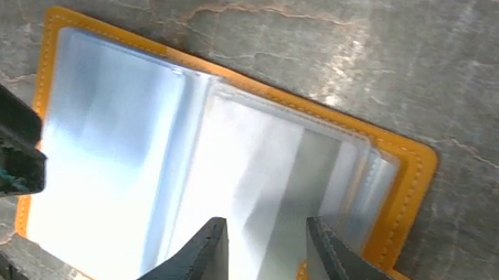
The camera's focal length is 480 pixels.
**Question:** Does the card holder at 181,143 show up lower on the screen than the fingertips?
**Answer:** No.

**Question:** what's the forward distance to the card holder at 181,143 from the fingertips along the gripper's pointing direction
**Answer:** 34 mm.

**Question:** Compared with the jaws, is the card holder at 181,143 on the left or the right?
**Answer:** Left.

